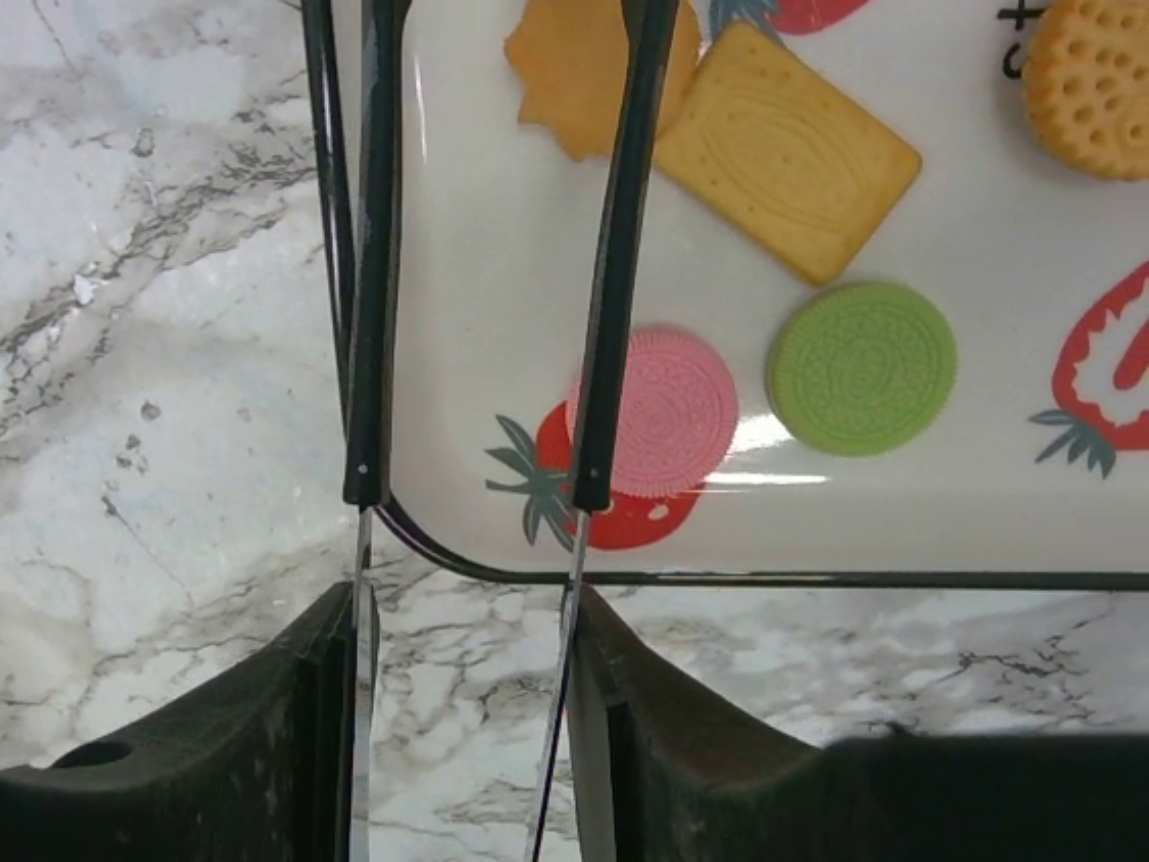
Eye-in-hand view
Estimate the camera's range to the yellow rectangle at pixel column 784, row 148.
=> Approx. 18.1 centimetres.
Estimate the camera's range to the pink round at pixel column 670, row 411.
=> Approx. 21.0 centimetres.
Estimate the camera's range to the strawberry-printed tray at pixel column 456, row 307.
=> Approx. 21.1 centimetres.
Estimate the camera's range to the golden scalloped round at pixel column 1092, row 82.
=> Approx. 16.4 centimetres.
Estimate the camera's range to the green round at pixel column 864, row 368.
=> Approx. 19.9 centimetres.
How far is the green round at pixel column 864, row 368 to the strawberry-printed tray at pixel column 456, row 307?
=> Approx. 10.5 centimetres.
